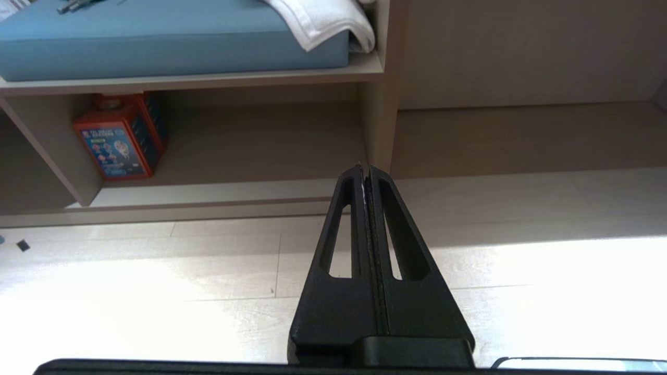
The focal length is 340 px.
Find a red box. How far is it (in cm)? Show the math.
Location: (112, 130)
Endpoints: (103, 111), (135, 178)
Apparent size = sqrt((135 - 103)^2 + (178 - 111)^2) = 74 px
Real size: about 19.7 cm
Depth = focal length * real size / apparent size = 340 * 19.7 / 74 = 90.5 cm
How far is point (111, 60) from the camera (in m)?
0.666
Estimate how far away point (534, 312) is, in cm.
76.7
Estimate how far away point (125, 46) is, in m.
0.650
